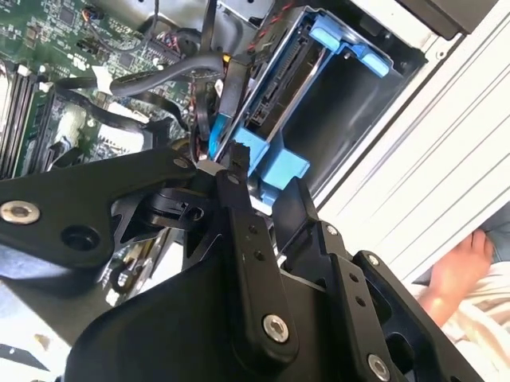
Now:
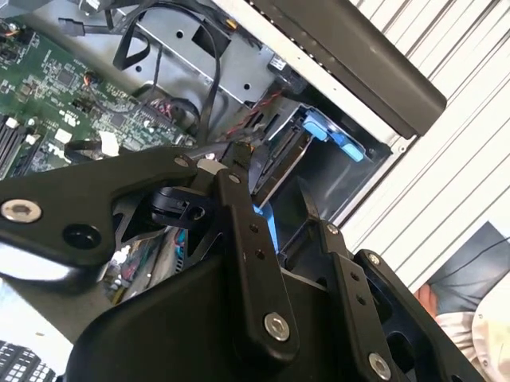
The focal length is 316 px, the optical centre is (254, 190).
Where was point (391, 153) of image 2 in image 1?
[426, 61]
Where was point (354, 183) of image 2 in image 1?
[380, 106]
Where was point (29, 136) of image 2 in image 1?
[41, 84]
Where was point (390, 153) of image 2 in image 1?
[425, 61]
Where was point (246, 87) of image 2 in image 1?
[250, 1]
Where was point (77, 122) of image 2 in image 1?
[87, 66]
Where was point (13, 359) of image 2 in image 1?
hidden
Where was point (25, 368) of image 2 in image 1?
hidden
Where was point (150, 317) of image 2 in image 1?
on the gripper
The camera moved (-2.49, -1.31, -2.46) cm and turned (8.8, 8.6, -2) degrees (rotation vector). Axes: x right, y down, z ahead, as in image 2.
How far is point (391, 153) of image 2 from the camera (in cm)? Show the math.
Same point in image 1: (426, 61)
Lens distortion: small
With the camera's turn undone = (426, 61) rotated by (-8.8, -8.6, 2) degrees = (366, 126)
Shift in y = 126 - 153 = -27 px
Pixels from centre = 126 - 190 = -64 px
Depth = (focal length · move down - pixels from centre · move ahead) / shift = (316 · (-1.31) - (-64) · (-2.46)) / (-27) = (-413.96 - 157.44) / (-27) = -571.4 / (-27) = 21.2 cm
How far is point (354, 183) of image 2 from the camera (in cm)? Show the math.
Same point in image 1: (380, 106)
Lens distortion: small
With the camera's turn undone = (380, 106) rotated by (-8.8, -8.6, 2) degrees = (327, 162)
Shift in x = 327 - 354 = -27 px
Pixels from centre = 327 - 254 = 73 px
Depth = (focal length · move right - pixels from centre · move ahead) / shift = (316 · (-2.49) - 73 · (-2.46)) / (-27) = (-786.84 - (-179.58)) / (-27) = -607.26 / (-27) = 22.5 cm
